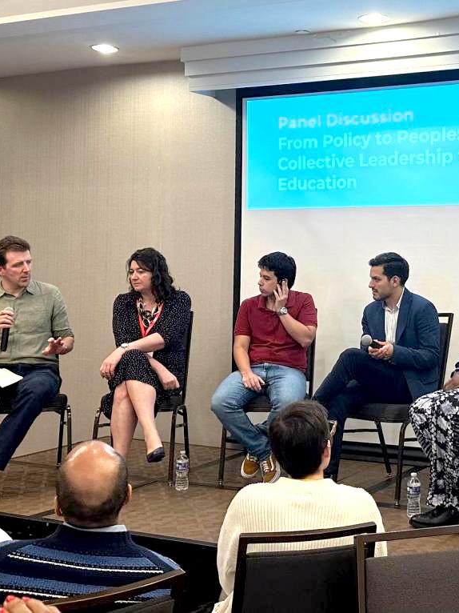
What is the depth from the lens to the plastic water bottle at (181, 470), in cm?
462.9
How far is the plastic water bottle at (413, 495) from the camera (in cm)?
397.3
